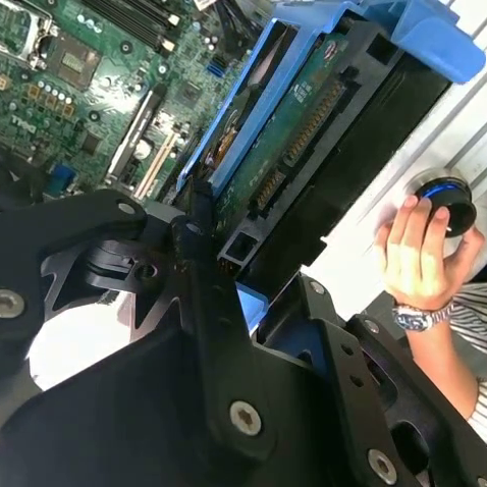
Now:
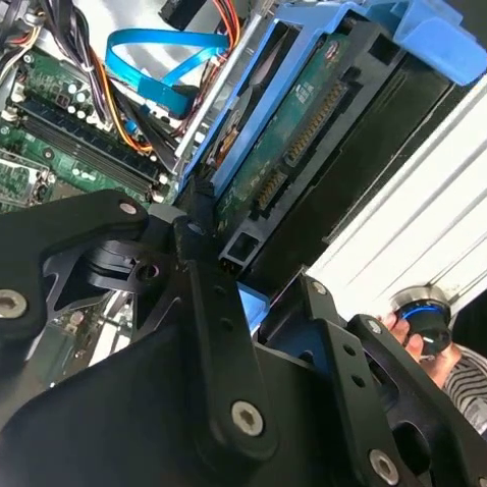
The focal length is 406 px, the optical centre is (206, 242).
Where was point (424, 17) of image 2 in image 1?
moved
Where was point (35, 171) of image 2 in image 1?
[35, 19]
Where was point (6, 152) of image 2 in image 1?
out of view
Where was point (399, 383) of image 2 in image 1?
on the gripper
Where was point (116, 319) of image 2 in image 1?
hidden
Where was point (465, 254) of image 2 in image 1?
[486, 127]
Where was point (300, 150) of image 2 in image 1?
moved
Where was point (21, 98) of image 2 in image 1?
out of view
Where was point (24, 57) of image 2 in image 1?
out of view
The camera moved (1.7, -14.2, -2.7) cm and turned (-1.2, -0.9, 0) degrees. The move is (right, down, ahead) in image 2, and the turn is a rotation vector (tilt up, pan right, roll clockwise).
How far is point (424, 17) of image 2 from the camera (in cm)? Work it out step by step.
Same point in image 1: it moved, so can't triangulate
Estimated depth ≈ 8.7 cm
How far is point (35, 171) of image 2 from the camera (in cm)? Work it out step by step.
Same point in image 1: (35, 19)
Lens distortion: small
Without the rotation = (35, 19) rotated by (1.2, 0.9, 0) degrees = (40, 9)
Parallax in y = 9 - 171 = -162 px
Pixels from centre = 9 - 242 = -233 px
Depth = (focal length × move down - pixels from centre × move ahead) / parallax = (406 × (-14.2) - (-233) × (-2.7)) / (-162) = (-5765.2 - 629.1) / (-162) = -6394.3 / (-162) = 39.5 cm
